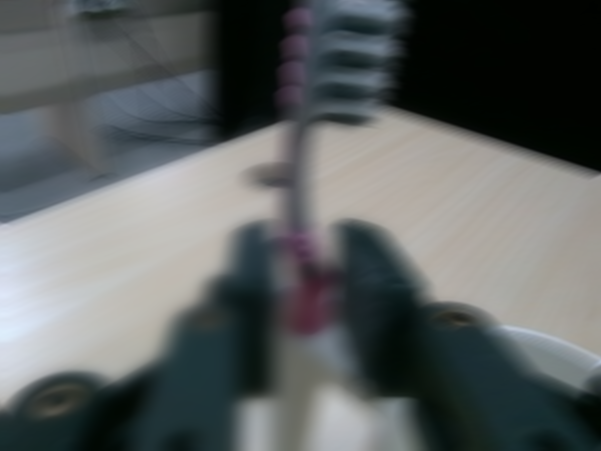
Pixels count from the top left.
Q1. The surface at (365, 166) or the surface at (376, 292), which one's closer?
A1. In this photo, of the surface at (376, 292) and the surface at (365, 166), the one closer to the camera is the surface at (376, 292).

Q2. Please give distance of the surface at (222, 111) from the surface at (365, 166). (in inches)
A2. A string stretched from the surface at (222, 111) to the surface at (365, 166) would measure 42.8 inches.

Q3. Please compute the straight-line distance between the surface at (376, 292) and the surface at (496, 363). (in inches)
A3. Measured point to point, the surface at (376, 292) and the surface at (496, 363) are 0.8 inches apart.

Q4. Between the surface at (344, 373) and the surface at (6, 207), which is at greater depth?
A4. Looking at the surface at (344, 373) and the surface at (6, 207), the one further back is the surface at (6, 207).

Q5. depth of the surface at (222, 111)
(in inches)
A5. The depth at the surface at (222, 111) is 54.8 inches.

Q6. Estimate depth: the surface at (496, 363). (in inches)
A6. The z-distance from the camera to the surface at (496, 363) is 2.4 inches.

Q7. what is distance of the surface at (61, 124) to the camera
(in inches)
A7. The range from the camera to the surface at (61, 124) is 60.0 inches.

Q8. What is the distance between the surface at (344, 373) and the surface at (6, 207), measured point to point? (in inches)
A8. A string stretched from the surface at (344, 373) to the surface at (6, 207) would measure 63.8 inches.

